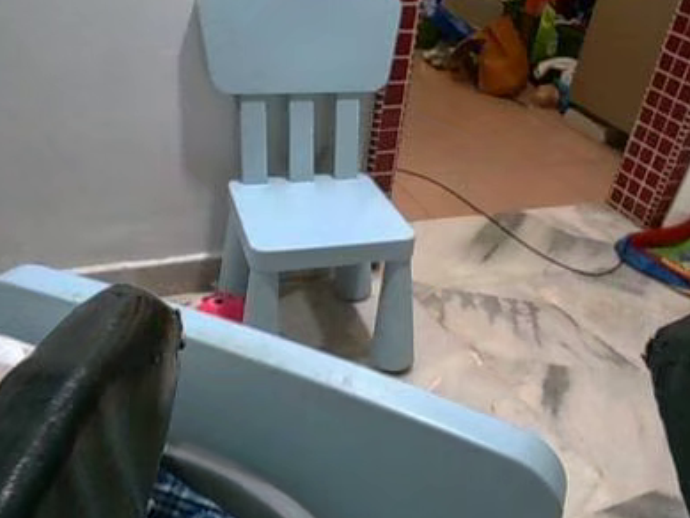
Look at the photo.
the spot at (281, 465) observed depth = 0.38 metres
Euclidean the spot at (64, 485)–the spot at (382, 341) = 1.27 metres
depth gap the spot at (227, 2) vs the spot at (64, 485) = 1.17 metres
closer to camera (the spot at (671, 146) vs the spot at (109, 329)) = The spot at (109, 329)
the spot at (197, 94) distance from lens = 1.32 metres
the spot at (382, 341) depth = 1.32 metres
